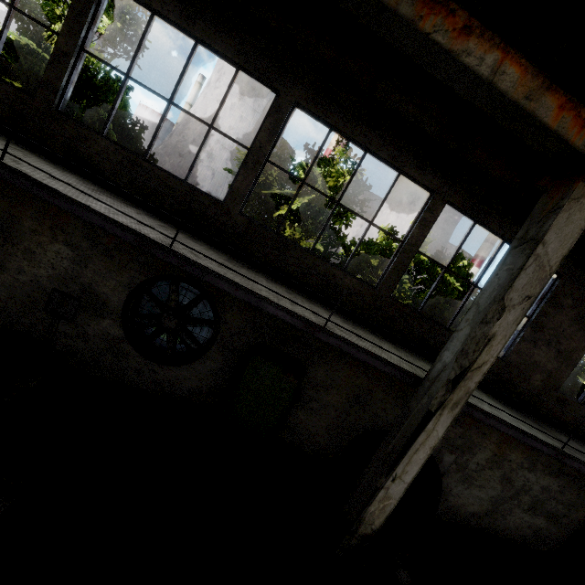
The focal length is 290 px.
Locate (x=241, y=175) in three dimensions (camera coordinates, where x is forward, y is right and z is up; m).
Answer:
(6.36, -1.10, 2.54)

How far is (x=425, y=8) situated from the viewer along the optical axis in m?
3.37

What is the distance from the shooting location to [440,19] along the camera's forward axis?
3406 mm

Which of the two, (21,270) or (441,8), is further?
(21,270)

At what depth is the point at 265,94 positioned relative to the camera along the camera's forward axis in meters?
67.2

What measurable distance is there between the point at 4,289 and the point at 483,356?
30.9ft

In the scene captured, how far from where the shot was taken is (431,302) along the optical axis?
677 inches

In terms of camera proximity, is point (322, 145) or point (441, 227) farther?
point (441, 227)

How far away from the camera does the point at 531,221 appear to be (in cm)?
434

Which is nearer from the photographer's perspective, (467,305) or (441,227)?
(467,305)

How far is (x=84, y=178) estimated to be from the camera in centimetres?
609

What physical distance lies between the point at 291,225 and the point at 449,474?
9986mm

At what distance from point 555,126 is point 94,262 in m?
8.33

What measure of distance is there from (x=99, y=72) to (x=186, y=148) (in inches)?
2365

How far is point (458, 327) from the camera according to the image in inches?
183

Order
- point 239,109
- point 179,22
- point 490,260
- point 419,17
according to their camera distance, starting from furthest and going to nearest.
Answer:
point 239,109 → point 490,260 → point 179,22 → point 419,17

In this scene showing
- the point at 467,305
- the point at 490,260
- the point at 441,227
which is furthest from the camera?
the point at 441,227

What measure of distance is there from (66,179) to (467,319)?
22.7 feet

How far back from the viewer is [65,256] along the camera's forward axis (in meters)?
6.38

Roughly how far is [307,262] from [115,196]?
4241mm

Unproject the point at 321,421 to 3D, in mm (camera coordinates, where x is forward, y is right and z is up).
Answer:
(7684, 756, -3398)

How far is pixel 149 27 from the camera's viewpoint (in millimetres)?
5777

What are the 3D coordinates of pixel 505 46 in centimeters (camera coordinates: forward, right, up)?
(352, 256, 296)
